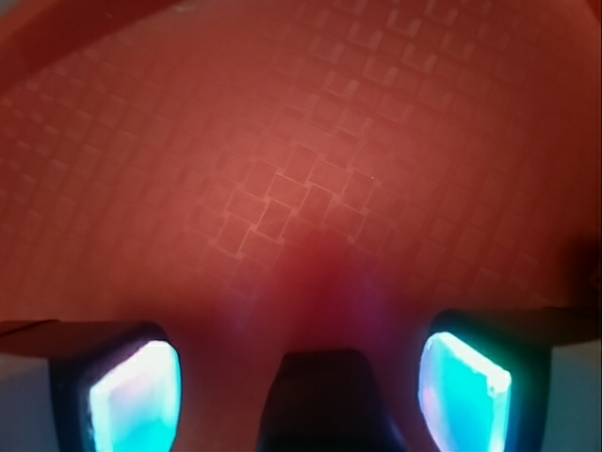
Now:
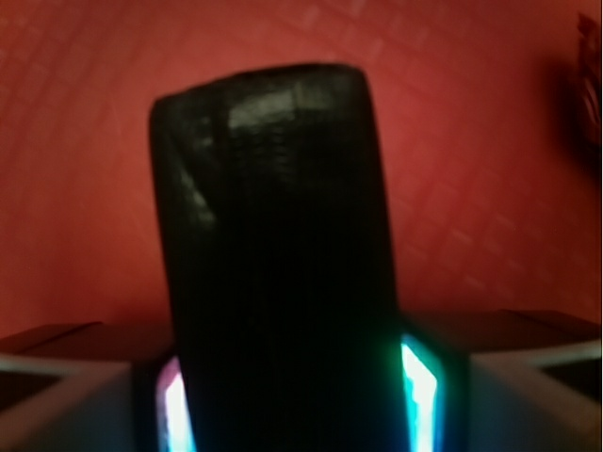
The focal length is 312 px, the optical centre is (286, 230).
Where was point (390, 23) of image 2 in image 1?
[433, 214]
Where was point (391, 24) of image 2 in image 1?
[433, 215]
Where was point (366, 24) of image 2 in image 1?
[410, 216]
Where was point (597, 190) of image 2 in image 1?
out of view
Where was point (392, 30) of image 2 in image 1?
[434, 221]
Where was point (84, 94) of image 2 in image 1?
[162, 284]
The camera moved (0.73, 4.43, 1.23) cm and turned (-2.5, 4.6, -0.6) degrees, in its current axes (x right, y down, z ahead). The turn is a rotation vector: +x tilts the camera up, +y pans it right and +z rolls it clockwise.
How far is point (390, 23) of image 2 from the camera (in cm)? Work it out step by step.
Match in image 1: (433, 214)
Lens distortion: too large to triangulate
Depth ≈ 7.5 cm
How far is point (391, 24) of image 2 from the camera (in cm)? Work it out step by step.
Match in image 1: (433, 215)
Lens distortion: too large to triangulate
Depth ≈ 7.5 cm
